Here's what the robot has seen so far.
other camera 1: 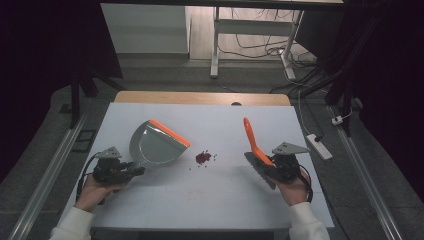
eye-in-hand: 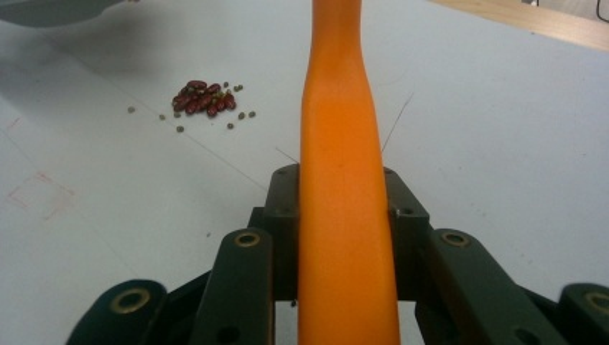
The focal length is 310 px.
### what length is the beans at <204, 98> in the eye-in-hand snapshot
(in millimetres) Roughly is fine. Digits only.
51

